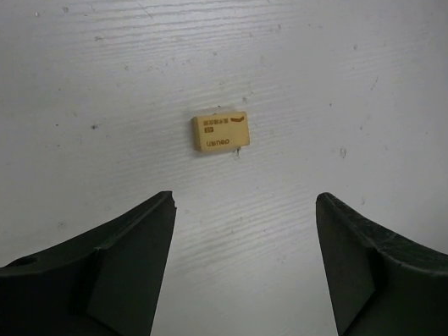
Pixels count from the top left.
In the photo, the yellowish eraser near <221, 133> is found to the left of the gripper.
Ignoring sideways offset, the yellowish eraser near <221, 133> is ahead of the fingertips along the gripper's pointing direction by 0.06 metres.
